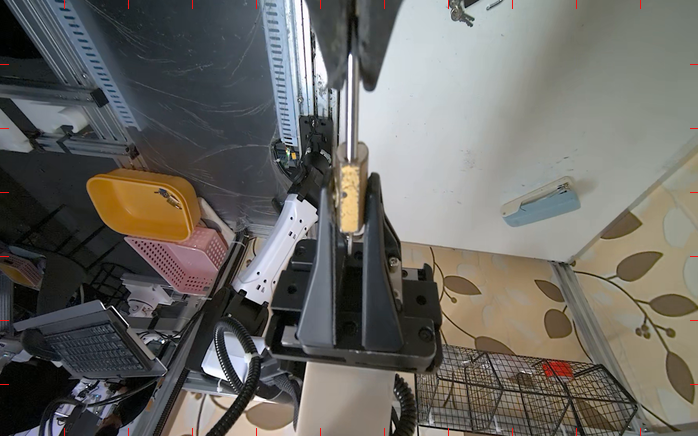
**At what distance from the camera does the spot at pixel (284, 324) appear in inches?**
6.2

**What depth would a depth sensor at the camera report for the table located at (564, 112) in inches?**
19.3

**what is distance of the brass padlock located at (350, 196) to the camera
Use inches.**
3.8

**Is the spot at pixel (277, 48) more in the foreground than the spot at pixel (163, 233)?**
yes

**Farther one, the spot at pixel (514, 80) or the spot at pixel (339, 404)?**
spot at pixel (514, 80)

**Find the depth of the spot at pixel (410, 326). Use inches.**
5.5

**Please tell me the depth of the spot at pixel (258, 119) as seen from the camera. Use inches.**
22.3

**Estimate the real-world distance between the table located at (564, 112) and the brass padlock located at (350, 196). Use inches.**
23.2

